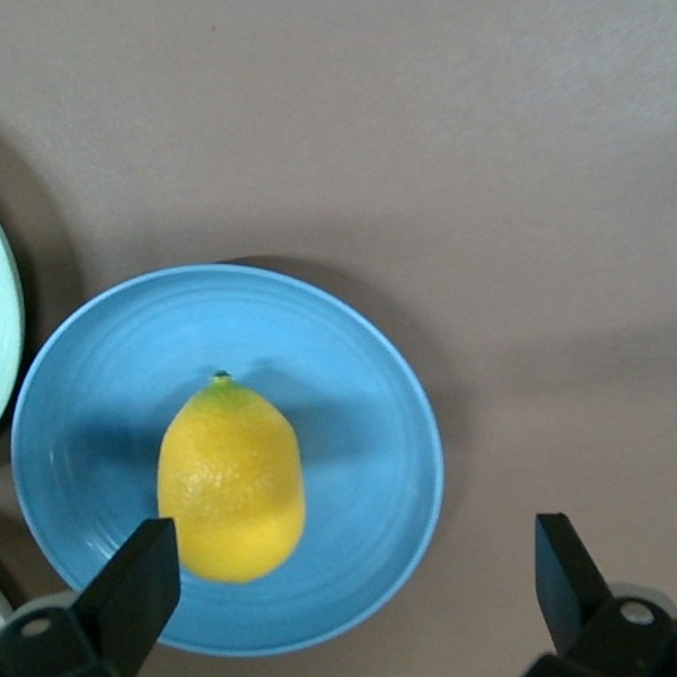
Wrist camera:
If the gripper was sweeping leftward in the camera view to line up with the lemon and stopped now, which describes its error, stopped short or overshot?
stopped short
Which way, right or left, should the blue plate at (106, 385) be pushed, as seen from the camera, to bring it to the middle of the picture?
right
To close the horizontal gap between the lemon and the gripper by moving only the gripper, should it be shifted left or right?
left
